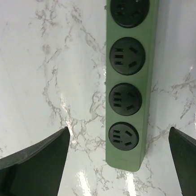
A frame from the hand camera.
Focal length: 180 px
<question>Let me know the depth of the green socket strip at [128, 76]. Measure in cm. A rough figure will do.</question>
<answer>18 cm</answer>
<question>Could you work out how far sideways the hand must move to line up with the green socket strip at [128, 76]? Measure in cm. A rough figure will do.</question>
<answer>1 cm right</answer>
